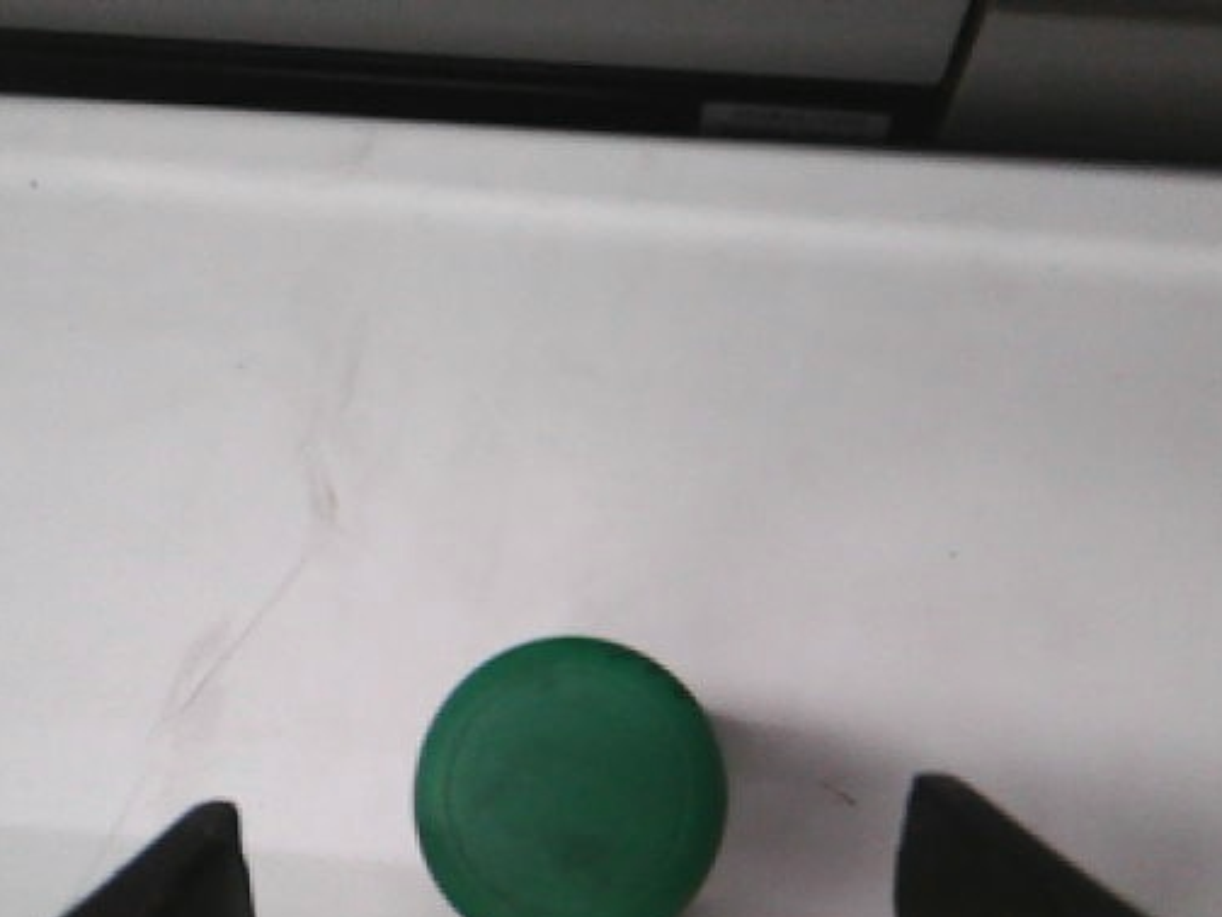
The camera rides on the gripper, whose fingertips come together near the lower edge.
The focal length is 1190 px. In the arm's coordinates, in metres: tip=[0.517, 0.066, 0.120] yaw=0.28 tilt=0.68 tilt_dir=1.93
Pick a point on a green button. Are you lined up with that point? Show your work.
Green button: pixel (568, 775)
Going straight down, the gripper lands at: (609, 893)
Error right in the picture ≈ -0.004 m
Error up in the picture ≈ 0.014 m
Picture right, in the arm's axes = (cos(yaw), sin(yaw)) = (cos(0.28), sin(0.28)) = (0.961, 0.276)
Picture up, in the arm's axes = (-sin(yaw), cos(yaw)) = (-0.276, 0.961)
Move = error right · picture right + error up · picture up = -0.004 · (0.961, 0.276) + 0.014 · (-0.276, 0.961) = (-0.008, 0.012) m
New position = tip + move = (0.517, 0.066) + (-0.008, 0.012) = (0.509, 0.078) m
Distance to move = √((-0.008)² + 0.012²) = 0.014 m
Lined up (within 0.02 m)? 0.014 < 0.02, so yes
